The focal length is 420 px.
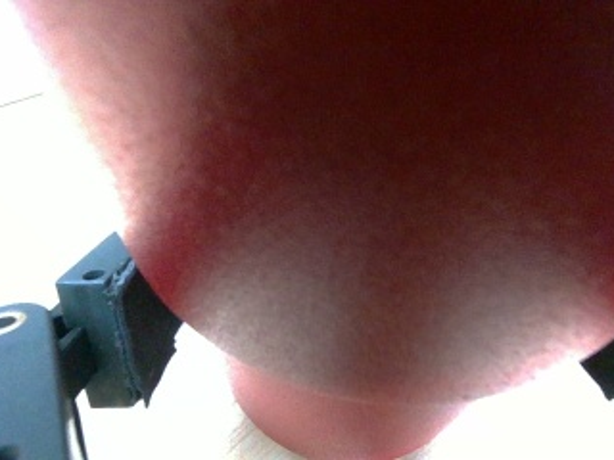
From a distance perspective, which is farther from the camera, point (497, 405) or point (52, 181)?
point (52, 181)

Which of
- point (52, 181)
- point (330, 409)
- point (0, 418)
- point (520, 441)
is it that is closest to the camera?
point (0, 418)

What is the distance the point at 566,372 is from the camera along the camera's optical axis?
12.2 centimetres

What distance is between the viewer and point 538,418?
11.3 cm

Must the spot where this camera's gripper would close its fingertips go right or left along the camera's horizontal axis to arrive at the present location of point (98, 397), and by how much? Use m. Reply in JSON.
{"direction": "left", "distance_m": 0.055}

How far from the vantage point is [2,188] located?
0.548 feet

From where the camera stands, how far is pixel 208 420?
11.3cm

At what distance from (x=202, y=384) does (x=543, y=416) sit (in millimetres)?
97

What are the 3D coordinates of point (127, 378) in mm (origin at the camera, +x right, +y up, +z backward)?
(-32, -27, -76)

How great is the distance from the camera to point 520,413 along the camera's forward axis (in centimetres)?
11.4

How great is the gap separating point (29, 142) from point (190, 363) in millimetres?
129

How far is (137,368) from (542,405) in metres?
0.11

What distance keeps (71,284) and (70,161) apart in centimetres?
12.8

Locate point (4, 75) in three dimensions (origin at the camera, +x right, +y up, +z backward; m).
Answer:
(-0.146, 0.075, -0.210)

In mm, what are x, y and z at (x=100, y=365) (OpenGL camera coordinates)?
(-36, -24, -76)

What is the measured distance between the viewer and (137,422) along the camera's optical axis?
113 mm

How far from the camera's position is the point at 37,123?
193mm

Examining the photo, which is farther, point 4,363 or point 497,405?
point 497,405

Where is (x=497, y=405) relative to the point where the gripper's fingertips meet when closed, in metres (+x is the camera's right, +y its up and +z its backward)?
(0.038, -0.043, -0.003)

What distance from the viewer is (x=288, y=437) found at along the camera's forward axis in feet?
0.33

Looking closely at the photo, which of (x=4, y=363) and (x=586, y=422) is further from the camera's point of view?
(x=586, y=422)

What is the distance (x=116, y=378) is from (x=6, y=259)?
9.8 centimetres

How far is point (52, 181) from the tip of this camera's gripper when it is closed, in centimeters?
13.3

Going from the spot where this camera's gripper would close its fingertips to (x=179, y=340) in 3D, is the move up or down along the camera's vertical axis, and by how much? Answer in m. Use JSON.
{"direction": "down", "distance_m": 0.026}

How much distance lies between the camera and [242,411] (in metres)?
0.11

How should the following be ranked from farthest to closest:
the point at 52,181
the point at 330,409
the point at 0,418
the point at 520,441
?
the point at 52,181
the point at 520,441
the point at 330,409
the point at 0,418

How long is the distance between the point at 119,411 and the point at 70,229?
0.237 feet
